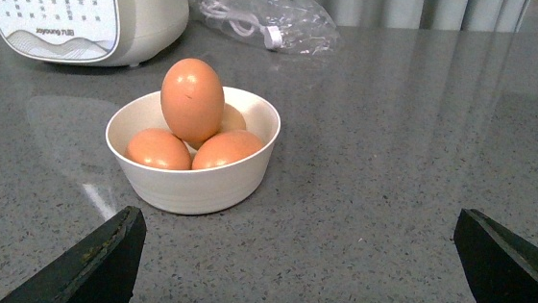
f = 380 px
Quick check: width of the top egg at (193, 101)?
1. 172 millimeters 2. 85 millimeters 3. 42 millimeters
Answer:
3. 42 millimeters
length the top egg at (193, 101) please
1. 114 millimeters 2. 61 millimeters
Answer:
2. 61 millimeters
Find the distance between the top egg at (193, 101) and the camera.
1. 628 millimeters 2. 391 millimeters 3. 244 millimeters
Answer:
3. 244 millimeters
